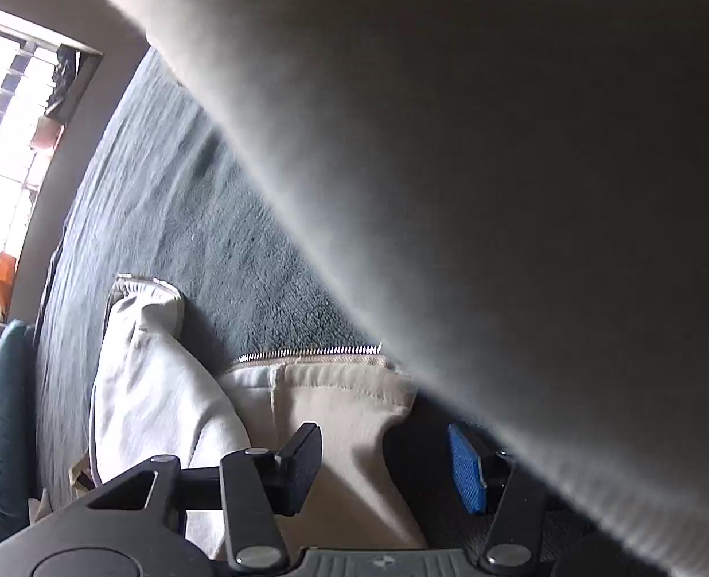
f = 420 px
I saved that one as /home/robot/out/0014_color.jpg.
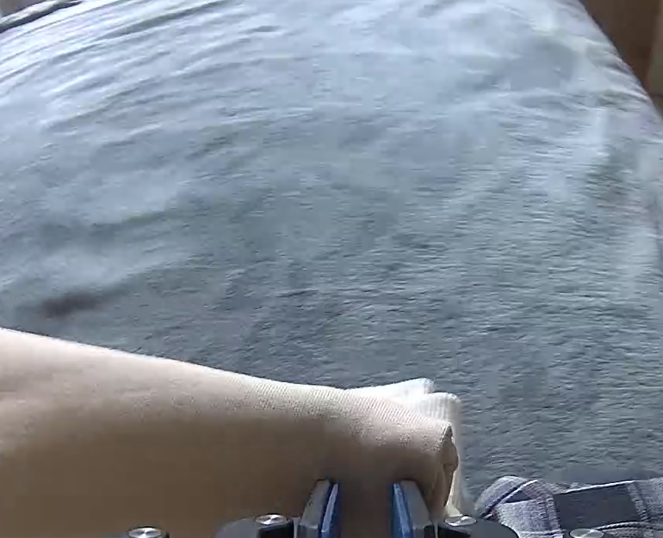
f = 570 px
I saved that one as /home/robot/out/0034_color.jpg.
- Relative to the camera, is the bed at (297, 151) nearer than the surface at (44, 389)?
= No.
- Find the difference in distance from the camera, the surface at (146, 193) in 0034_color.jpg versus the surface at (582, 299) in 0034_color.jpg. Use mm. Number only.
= 141
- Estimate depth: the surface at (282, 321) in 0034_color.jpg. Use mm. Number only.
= 404
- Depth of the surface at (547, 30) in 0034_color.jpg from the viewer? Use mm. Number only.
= 727
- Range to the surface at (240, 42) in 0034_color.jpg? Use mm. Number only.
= 762
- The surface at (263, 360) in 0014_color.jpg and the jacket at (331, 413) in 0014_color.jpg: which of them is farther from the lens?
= surface at (263, 360) in 0014_color.jpg
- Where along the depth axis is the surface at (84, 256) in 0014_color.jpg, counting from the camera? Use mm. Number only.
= 700
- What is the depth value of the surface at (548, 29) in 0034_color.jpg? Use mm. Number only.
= 727
